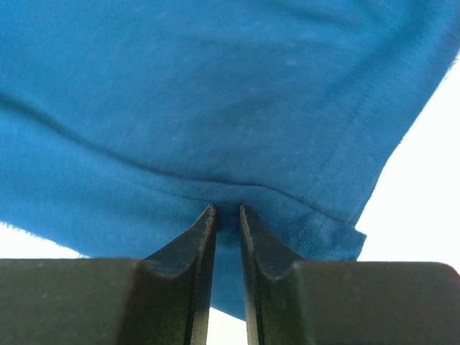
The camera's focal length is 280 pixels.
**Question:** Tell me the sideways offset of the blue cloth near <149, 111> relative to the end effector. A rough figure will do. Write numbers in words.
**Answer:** Left: four centimetres

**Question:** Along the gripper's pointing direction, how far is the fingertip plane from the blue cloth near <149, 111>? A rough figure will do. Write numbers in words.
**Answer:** Four centimetres

